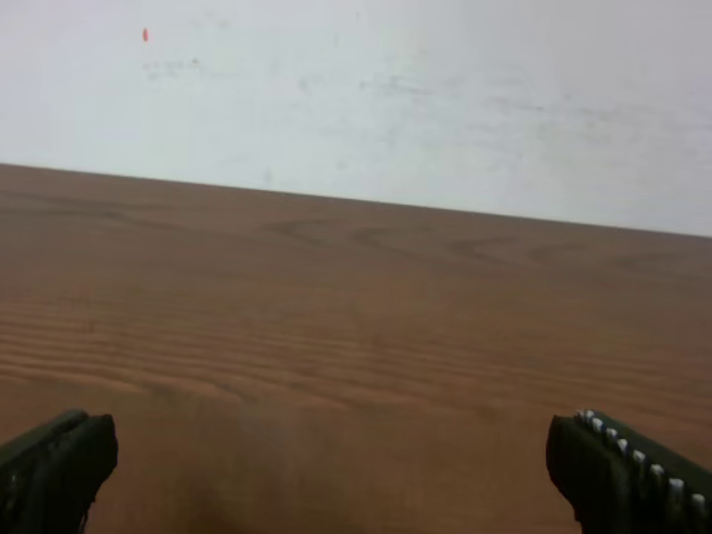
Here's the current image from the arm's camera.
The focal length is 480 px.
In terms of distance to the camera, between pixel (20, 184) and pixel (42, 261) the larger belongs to pixel (20, 184).
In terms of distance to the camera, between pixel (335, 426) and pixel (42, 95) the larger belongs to pixel (42, 95).
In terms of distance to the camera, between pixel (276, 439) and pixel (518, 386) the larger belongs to pixel (518, 386).
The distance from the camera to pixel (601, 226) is 0.658 metres.
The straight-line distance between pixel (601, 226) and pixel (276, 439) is 0.550 metres.
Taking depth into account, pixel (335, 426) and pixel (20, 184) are 0.474 metres apart.
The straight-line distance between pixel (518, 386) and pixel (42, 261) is 0.413 metres.
